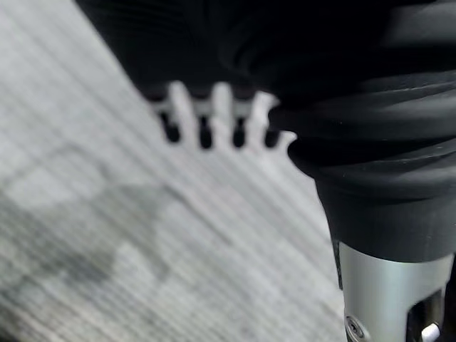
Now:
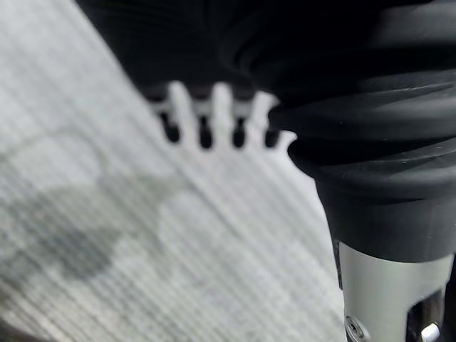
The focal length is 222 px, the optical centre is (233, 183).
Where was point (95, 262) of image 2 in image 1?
[95, 279]
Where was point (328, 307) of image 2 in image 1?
[317, 298]
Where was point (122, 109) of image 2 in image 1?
[108, 133]
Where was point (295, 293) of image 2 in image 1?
[284, 289]
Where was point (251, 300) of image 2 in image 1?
[243, 299]
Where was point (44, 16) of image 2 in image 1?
[24, 50]
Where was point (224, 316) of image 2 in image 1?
[218, 316]
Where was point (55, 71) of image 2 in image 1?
[41, 104]
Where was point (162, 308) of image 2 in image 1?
[161, 315]
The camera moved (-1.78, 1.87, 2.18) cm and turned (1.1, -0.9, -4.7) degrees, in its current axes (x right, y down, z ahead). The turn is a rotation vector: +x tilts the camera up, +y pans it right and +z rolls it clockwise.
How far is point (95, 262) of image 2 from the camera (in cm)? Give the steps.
In image 1: (95, 279)
Lens distortion: small
Corrected for the turn = (95, 279) rotated by (-1.1, 0.9, 4.7) degrees = (91, 272)
Shift in y = 272 - 262 = 10 px
Pixels from centre = 272 - 183 = 89 px
Depth = (focal length · move down - pixels from centre · move ahead) / shift = (222 · 1.87 - 89 · 2.18) / 10 = (415.14 - 194.02) / 10 = 221.12 / 10 = 22.1 cm
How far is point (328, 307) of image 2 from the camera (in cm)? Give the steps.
In image 1: (317, 298)
Lens distortion: small
Corrected for the turn = (317, 298) rotated by (-1.1, 0.9, 4.7) degrees = (312, 311)
Shift in x = 312 - 328 = -16 px
Pixels from centre = 312 - 233 = 79 px
Depth = (focal length · move right - pixels from centre · move ahead) / shift = (222 · (-1.78) - 79 · 2.18) / (-16) = (-395.16 - 172.22) / (-16) = -567.38 / (-16) = 35.5 cm
